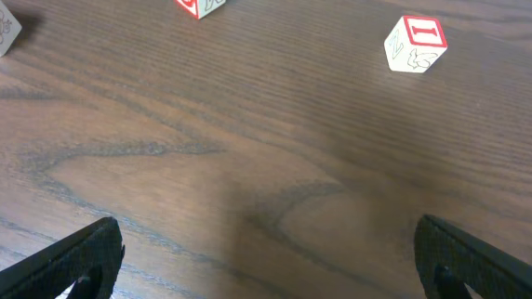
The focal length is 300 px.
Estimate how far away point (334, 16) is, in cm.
25.9
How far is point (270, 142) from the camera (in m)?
0.202
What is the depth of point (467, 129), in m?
0.225
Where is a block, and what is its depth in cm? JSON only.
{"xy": [416, 44], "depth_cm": 21.3}
